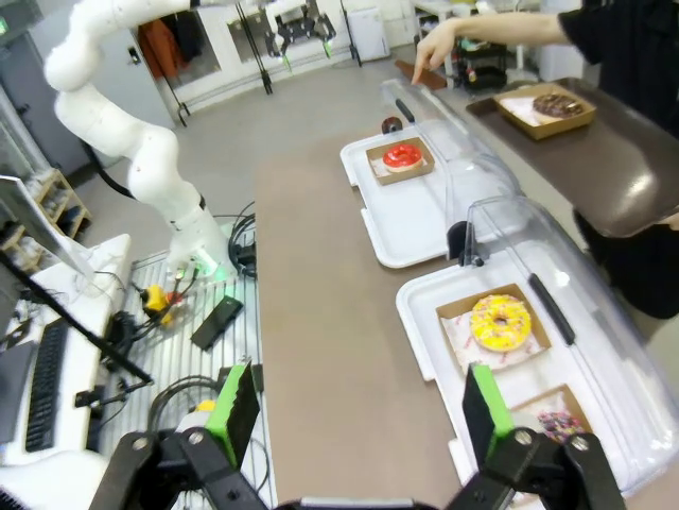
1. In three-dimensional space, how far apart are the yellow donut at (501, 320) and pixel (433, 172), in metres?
0.431
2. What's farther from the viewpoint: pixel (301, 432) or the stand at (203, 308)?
stand at (203, 308)
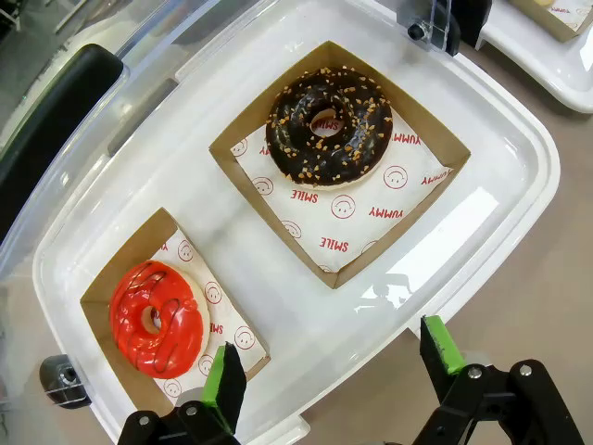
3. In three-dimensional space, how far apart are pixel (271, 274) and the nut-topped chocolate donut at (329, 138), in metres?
0.108
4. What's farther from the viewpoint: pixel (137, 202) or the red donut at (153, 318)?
pixel (137, 202)
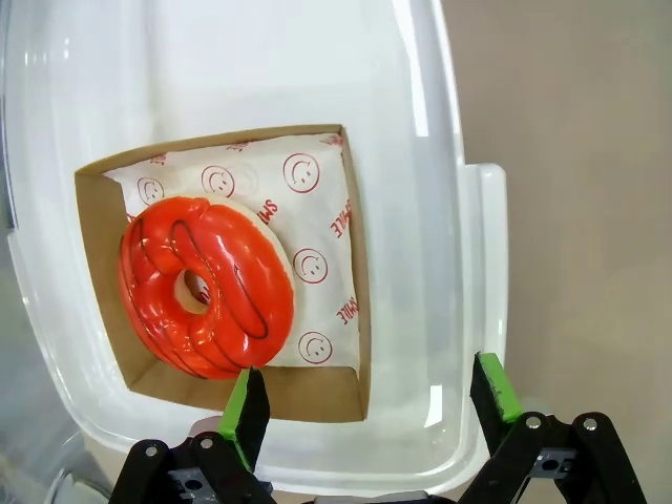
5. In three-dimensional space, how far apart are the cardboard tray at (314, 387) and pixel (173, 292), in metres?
0.084
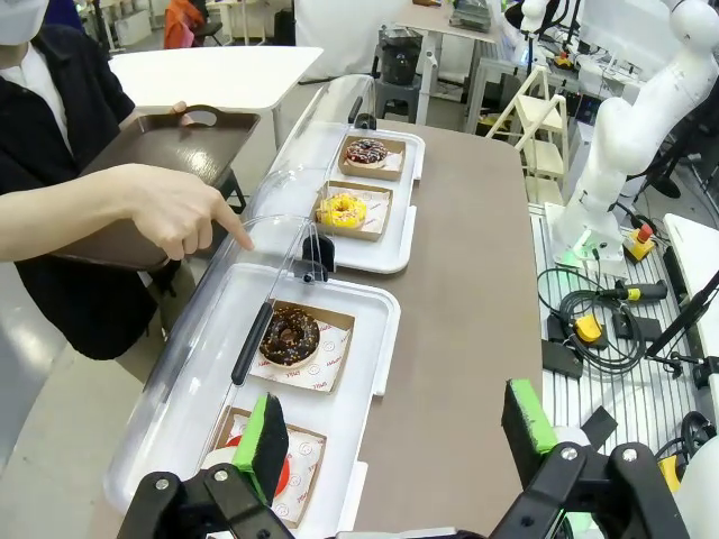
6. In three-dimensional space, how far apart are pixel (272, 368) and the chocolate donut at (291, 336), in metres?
0.056
